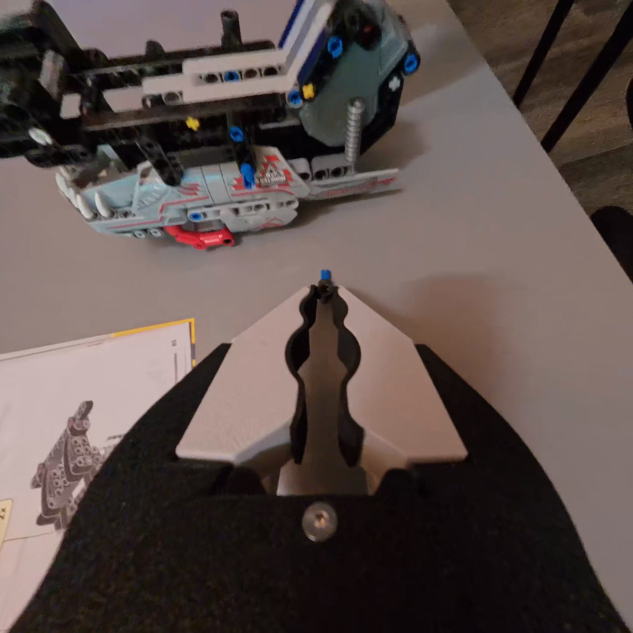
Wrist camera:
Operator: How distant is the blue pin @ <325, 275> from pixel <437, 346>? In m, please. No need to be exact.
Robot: Approx. 0.07 meters.
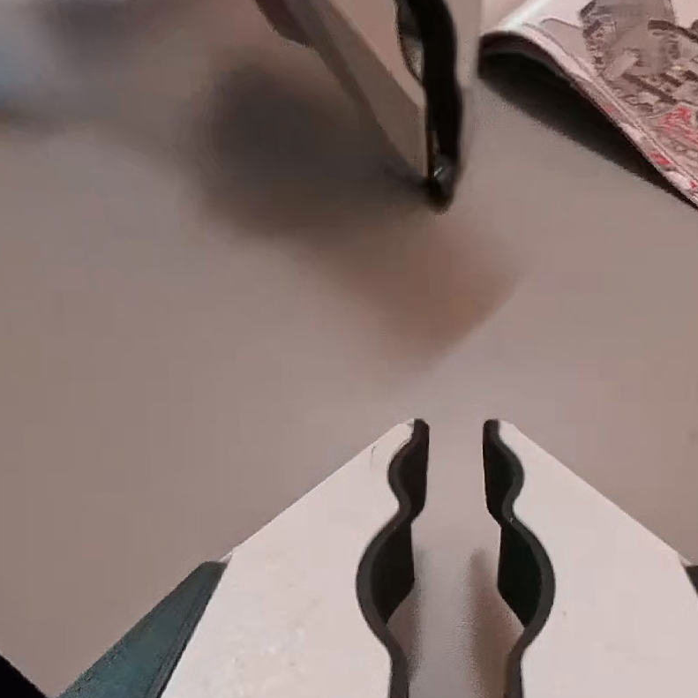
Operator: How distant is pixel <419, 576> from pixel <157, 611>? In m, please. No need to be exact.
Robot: Approx. 0.10 meters.
